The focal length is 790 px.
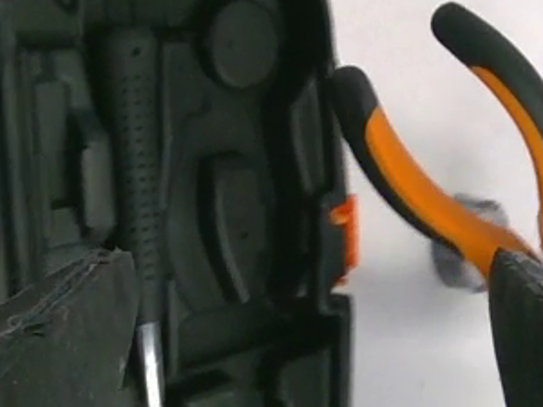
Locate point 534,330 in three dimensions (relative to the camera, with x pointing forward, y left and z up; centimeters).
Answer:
(11.3, -3.8, -1.9)

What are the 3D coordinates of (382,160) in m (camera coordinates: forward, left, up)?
(0.230, -0.032, 0.012)

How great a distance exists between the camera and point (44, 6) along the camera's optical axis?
0.27 m

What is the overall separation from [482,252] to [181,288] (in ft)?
0.44

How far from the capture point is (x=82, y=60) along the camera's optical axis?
0.27m

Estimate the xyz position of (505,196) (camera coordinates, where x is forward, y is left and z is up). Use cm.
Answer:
(48.4, -14.6, 0.3)

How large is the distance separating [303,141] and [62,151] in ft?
0.34

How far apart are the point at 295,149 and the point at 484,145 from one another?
0.18 metres

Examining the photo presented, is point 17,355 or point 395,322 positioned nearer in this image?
point 17,355

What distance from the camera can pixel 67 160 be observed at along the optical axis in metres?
0.26

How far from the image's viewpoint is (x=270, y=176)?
1.096 ft

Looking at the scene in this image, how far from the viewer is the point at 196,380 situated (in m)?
0.31

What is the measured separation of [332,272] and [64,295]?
227 mm

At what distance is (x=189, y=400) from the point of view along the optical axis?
298mm

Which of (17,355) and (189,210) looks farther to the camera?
(189,210)

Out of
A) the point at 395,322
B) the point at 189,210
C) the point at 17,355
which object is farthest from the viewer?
the point at 395,322

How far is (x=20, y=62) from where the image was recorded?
0.800ft

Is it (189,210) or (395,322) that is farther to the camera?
(395,322)

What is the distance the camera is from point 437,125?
1.413 feet

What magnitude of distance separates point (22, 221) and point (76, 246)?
29 millimetres

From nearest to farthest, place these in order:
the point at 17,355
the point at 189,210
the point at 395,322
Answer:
the point at 17,355, the point at 189,210, the point at 395,322

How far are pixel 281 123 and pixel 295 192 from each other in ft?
0.10

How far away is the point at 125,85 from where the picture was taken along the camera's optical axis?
0.27m
